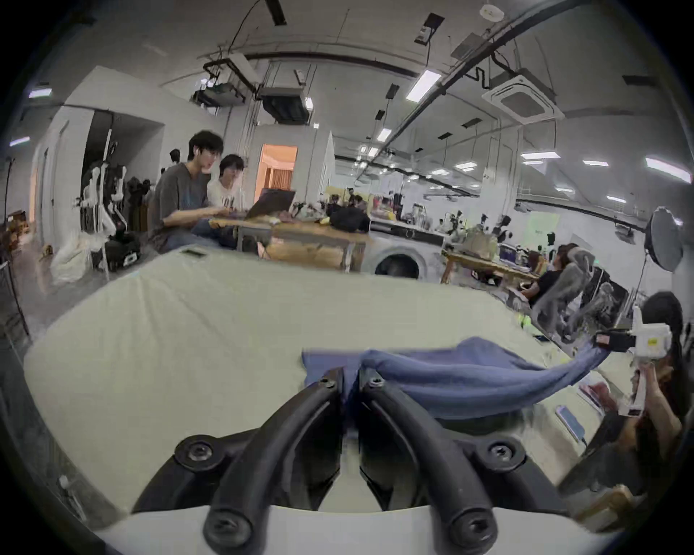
nearest pick (the spot at pixel [465, 280], the spot at pixel [259, 352]):
spot at pixel [259, 352]
the spot at pixel [249, 412] camera distance (centimetres):
26.8
camera depth of the spot at pixel [289, 383] (centimetres):
34.8
measured depth of the spot at pixel [225, 218] (centimetres):
102.2
distance camera to the spot at pixel [469, 245] (centimetres):
152.5
distance from camera to the spot at pixel [394, 167] (centimetres):
735.4
3D distance between the spot at pixel [259, 352] and the spot at pixel [394, 167] (centimetres):
858.9
